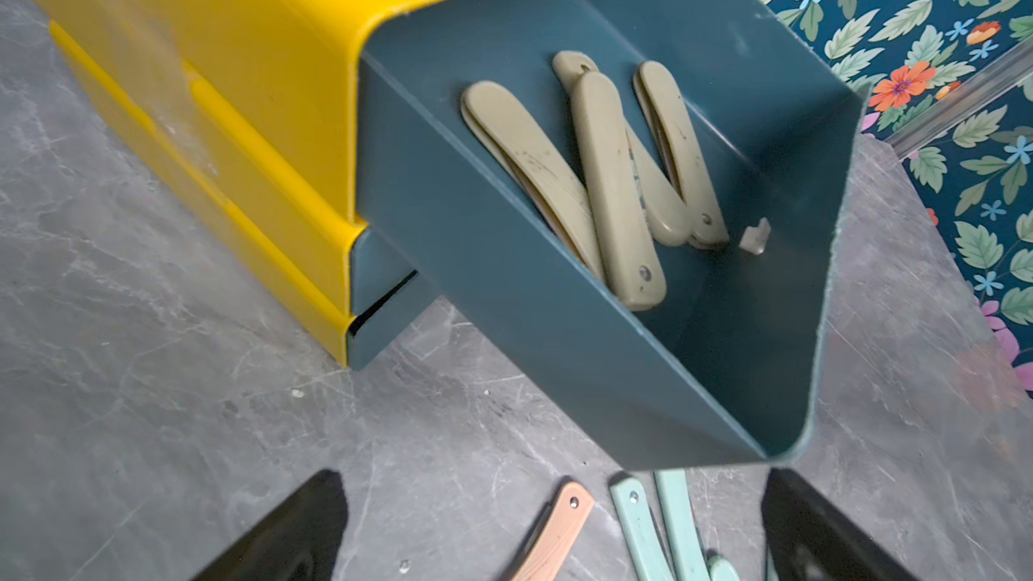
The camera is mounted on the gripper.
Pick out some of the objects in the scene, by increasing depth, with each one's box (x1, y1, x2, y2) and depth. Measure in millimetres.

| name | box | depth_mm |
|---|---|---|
| white plastic piece | [571, 71, 666, 312] | 157 |
| white plastic piece | [739, 217, 771, 255] | 167 |
| white plastic piece | [460, 81, 604, 280] | 170 |
| white plastic piece | [552, 51, 692, 247] | 186 |
| white plastic piece | [634, 61, 729, 249] | 220 |

